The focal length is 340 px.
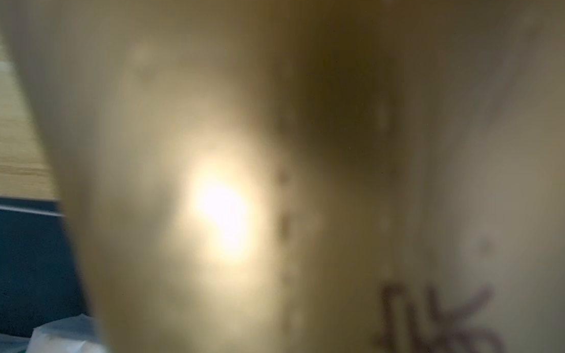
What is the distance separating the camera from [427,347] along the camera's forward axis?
3.37 inches

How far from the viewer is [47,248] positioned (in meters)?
0.345

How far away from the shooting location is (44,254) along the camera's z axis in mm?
345

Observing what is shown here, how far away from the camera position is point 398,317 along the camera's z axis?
82 millimetres

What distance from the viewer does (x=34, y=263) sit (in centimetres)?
34.4

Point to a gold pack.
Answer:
(327, 118)

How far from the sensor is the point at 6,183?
0.560 ft

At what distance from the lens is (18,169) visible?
6.74 inches

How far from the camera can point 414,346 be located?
8.2 cm

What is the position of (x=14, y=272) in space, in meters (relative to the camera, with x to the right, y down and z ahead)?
(-0.225, 0.074, 0.346)
